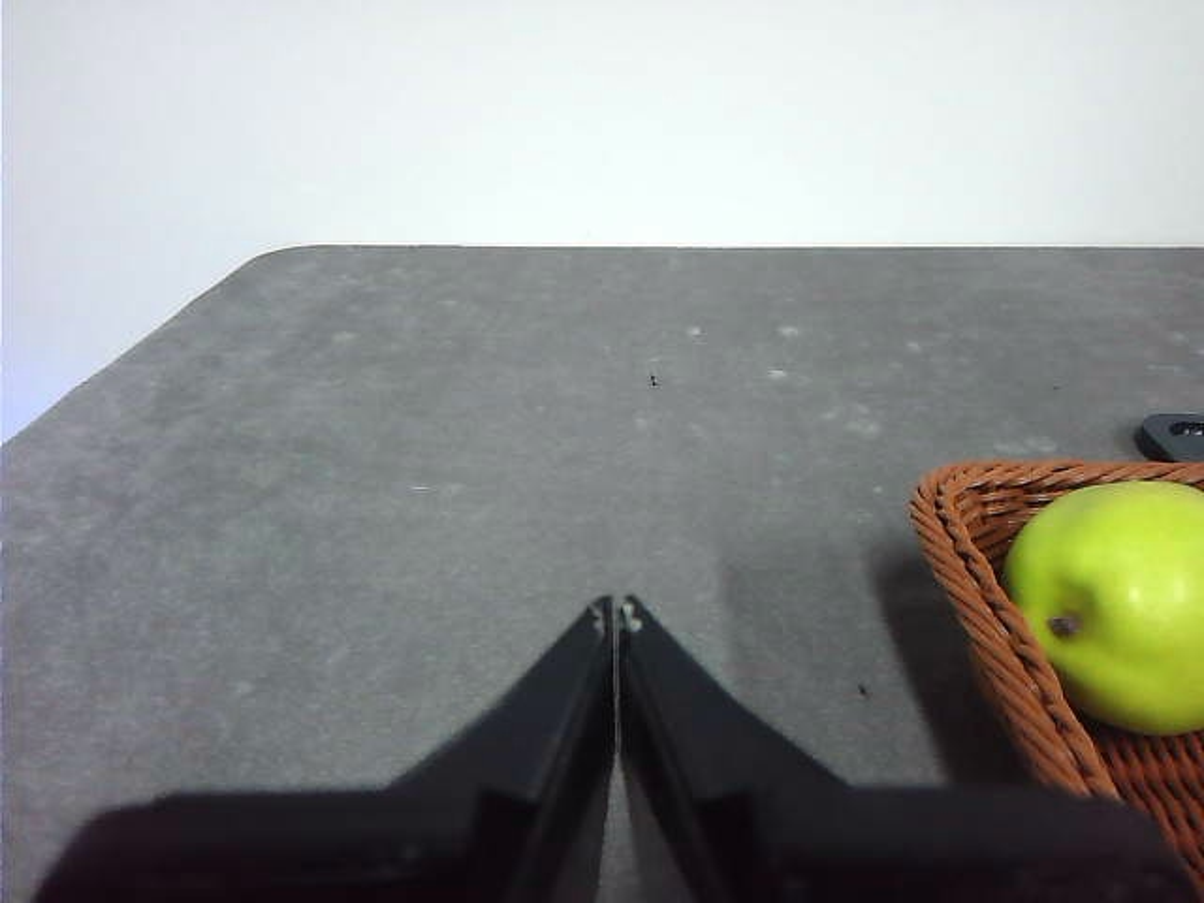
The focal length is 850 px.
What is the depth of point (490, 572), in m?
0.356
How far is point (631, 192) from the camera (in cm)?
73.6
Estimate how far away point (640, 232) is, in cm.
75.4
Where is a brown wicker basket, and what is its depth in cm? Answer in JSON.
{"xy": [971, 506], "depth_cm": 29.3}
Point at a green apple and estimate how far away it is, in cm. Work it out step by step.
Position in the image: (1105, 569)
Edge pixels: (1104, 486), (1104, 719)
Span in pixels = 719 - 486 = 233 px
Physical span ≈ 6.8 cm
Distance from the camera = focal length × physical span / span in pixels = 850 × 6.8 / 233 = 24.8 cm
